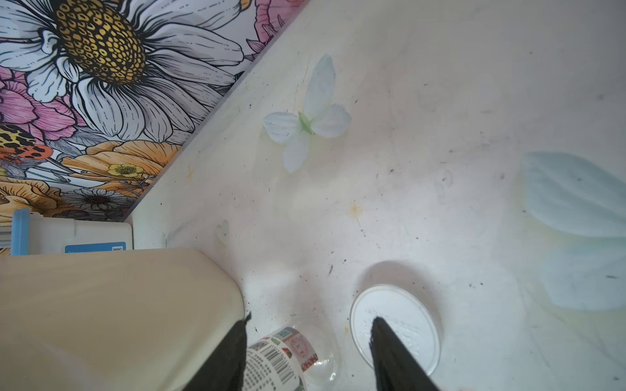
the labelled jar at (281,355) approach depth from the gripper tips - 4.0cm
